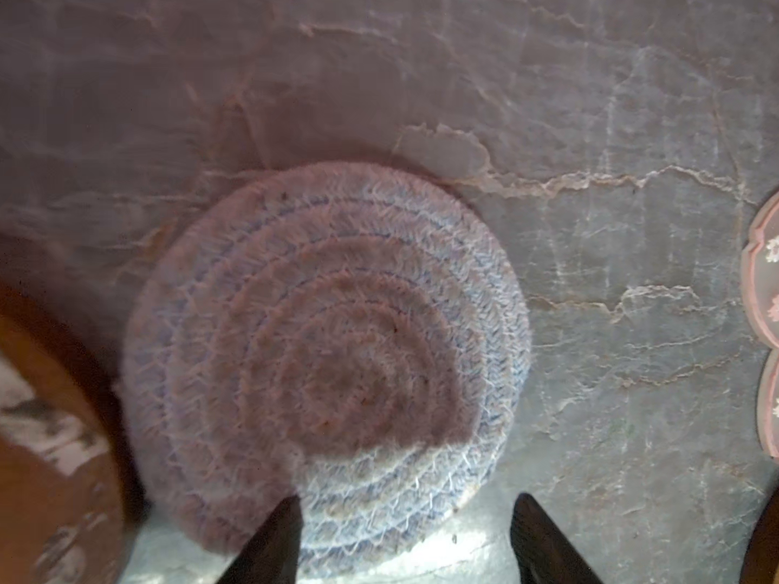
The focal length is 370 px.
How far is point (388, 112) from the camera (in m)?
0.098
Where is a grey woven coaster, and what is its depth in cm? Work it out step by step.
Position in the image: (324, 357)
Edges: (130, 313), (513, 416)
Span in the image = sqrt((513 - 130)^2 + (416 - 313)^2) = 397 px
Physical span ≈ 10.6 cm
Distance from the camera = focal length * physical span / span in the image = 370 * 10.6 / 397 = 9.9 cm
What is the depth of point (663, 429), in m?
0.143
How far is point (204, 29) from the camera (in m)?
0.084
